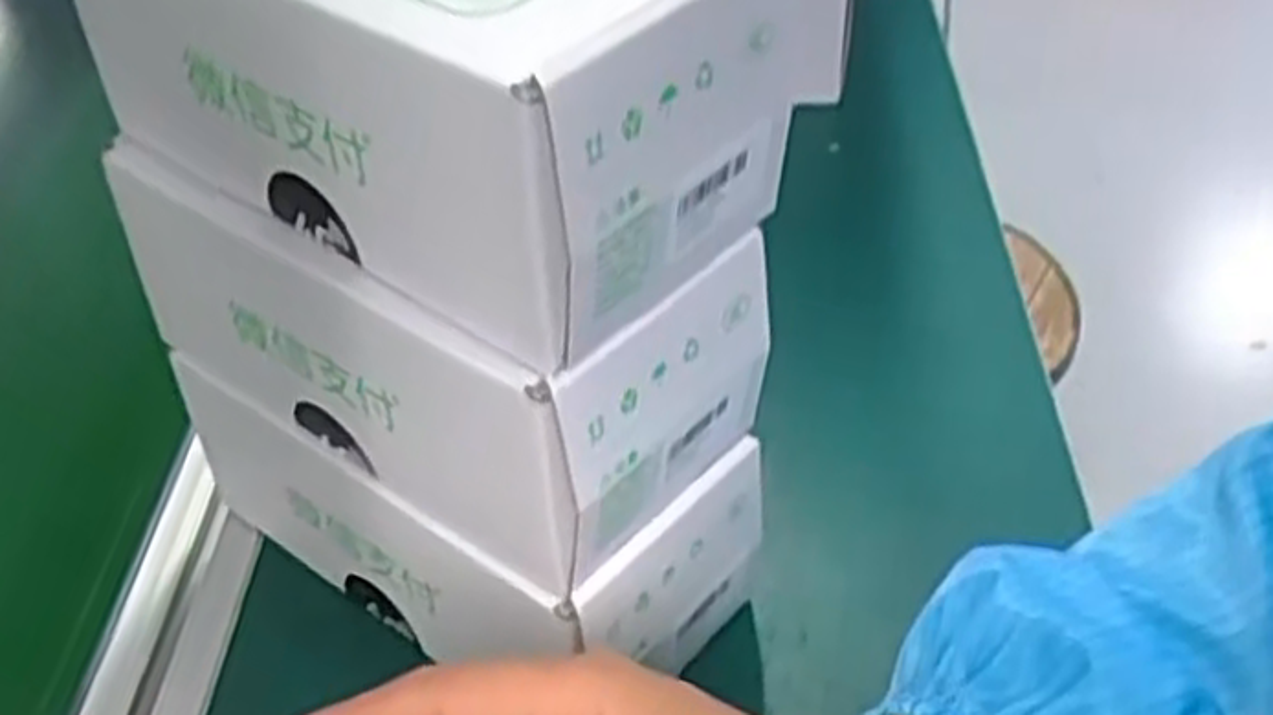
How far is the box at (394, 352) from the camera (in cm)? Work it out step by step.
Edge pixels: (131, 252), (770, 343)
Real size ~ 19.0 cm
Size in the image = sqrt((770 - 131)**2 + (343 - 252)**2) = 645 px
Focal length ~ 1310 px
Distance from the camera = focal length * real size / size in the image = 1310 * 19.0 / 645 = 38.6 cm
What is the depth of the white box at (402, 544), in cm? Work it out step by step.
Edge pixels: (205, 452), (761, 537)
Real size ~ 18.5 cm
Size in the image = sqrt((761 - 205)**2 + (537 - 452)**2) = 562 px
Distance from the camera = focal length * real size / size in the image = 1310 * 18.5 / 562 = 43.1 cm
